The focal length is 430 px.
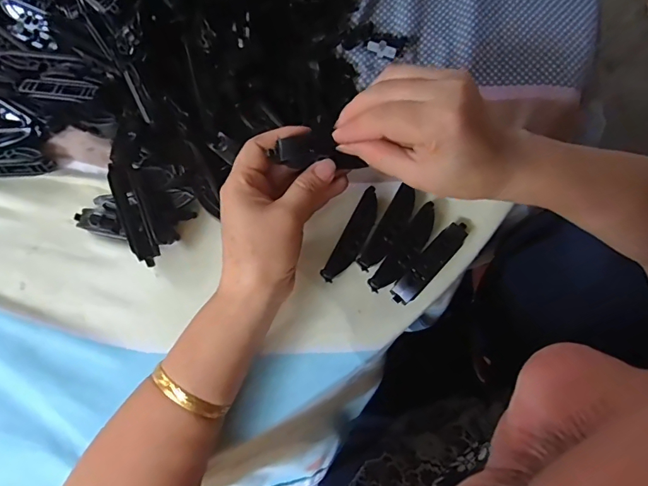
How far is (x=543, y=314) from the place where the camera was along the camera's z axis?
456 mm

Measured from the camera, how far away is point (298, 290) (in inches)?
13.24

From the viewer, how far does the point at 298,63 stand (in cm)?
36.6

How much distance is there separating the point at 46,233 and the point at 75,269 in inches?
1.71

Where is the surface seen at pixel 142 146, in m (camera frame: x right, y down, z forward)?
(-0.146, -0.078, 0.363)

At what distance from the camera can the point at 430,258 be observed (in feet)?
1.045

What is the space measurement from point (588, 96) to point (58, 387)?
717 millimetres

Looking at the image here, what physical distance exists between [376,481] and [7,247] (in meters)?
0.357

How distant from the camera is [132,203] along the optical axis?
329 millimetres

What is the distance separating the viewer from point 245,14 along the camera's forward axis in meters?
0.350

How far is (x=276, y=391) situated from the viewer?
327 mm

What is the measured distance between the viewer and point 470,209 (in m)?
0.337

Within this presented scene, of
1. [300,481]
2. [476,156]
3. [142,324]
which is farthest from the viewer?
[300,481]

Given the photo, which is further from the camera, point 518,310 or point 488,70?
point 518,310

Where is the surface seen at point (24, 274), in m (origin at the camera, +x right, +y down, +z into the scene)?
(-0.237, 0.025, 0.365)

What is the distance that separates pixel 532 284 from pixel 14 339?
0.477m

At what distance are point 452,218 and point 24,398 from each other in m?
0.346

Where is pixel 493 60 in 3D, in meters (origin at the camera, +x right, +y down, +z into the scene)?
(0.150, -0.161, 0.373)

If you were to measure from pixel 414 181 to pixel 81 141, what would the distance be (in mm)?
295

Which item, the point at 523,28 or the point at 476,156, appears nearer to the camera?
the point at 476,156

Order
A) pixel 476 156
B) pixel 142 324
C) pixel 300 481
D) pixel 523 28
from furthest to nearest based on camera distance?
pixel 300 481 → pixel 523 28 → pixel 142 324 → pixel 476 156

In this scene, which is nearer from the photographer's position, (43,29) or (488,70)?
(488,70)

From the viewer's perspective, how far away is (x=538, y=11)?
38.6cm
